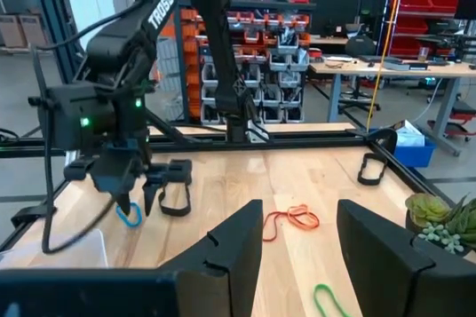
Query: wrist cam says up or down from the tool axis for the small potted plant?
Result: Down
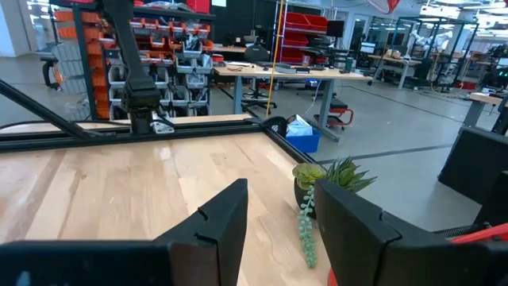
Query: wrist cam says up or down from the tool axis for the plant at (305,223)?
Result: Down
